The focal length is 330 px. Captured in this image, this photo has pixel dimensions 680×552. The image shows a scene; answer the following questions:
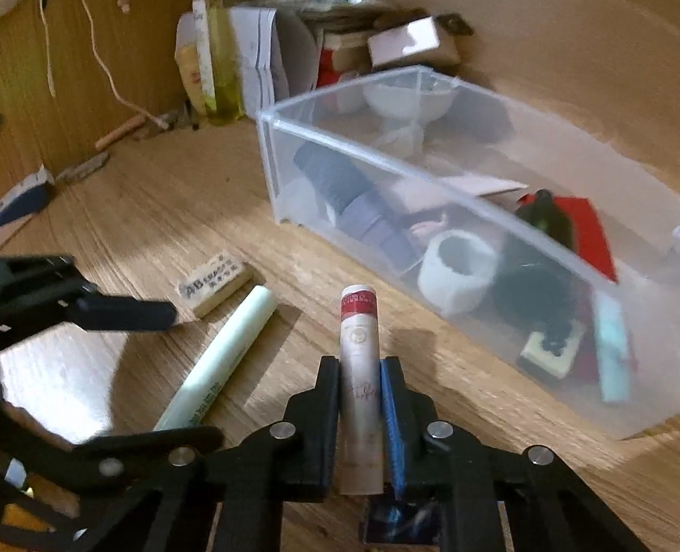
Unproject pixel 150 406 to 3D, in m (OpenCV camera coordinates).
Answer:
(-0.093, 0.063, 0.132)

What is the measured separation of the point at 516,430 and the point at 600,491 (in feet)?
0.200

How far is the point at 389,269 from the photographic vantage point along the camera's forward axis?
173 mm

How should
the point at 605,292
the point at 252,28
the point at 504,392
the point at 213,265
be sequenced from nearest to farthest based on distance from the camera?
1. the point at 605,292
2. the point at 504,392
3. the point at 213,265
4. the point at 252,28

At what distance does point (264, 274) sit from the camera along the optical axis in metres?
0.186

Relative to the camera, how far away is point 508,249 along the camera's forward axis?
0.106 meters

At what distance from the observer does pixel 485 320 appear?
140 mm

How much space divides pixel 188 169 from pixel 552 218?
0.974ft

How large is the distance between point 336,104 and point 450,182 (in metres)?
0.095

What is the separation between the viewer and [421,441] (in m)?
0.074

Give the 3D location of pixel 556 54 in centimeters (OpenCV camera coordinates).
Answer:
(20.7, -22.1, 21.4)

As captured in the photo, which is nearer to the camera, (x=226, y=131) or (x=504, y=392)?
(x=504, y=392)

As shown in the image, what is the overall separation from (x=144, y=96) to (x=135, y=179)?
0.626 feet

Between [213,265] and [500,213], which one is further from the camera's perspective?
[213,265]

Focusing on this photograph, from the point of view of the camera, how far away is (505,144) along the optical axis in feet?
0.720

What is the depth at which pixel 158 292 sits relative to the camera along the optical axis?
17.9 cm

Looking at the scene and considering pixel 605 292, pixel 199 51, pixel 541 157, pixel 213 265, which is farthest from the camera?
pixel 199 51

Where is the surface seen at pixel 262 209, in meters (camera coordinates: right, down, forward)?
(-0.056, -0.048, 0.228)

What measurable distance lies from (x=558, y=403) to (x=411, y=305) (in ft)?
0.312

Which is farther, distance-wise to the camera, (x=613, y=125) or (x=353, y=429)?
(x=613, y=125)

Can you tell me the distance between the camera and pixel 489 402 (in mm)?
133

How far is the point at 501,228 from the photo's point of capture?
0.102 metres

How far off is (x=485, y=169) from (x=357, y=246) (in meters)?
0.149
